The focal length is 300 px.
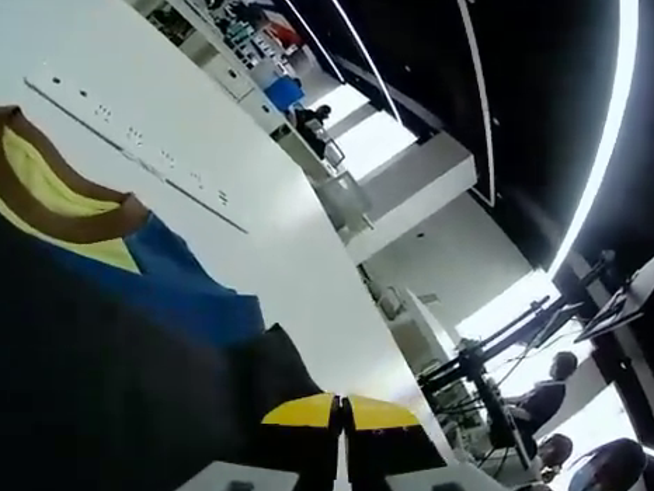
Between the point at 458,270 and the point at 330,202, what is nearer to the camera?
the point at 330,202

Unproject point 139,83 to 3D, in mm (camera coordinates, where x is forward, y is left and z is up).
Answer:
(290, 247, 220)

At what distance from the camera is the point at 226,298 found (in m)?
0.210

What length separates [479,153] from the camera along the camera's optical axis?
380.9cm

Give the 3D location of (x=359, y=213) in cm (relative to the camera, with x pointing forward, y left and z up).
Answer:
(278.2, -30.9, 30.0)

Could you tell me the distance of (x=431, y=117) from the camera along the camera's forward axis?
14.466 ft

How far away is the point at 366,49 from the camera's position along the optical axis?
438.1 cm

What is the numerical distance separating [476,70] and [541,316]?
9.487 feet

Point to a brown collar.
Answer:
(51,194)

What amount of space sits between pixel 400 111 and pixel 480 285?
353.1 centimetres

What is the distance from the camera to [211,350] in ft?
0.535

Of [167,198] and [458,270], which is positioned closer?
[167,198]

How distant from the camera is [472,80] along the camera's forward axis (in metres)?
2.746

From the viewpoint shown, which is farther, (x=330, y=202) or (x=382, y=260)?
(x=382, y=260)

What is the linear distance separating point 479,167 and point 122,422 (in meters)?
4.873

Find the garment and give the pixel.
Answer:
[44,362]

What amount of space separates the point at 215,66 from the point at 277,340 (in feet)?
6.816

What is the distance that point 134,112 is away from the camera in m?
0.245

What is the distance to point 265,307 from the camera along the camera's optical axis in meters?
0.264
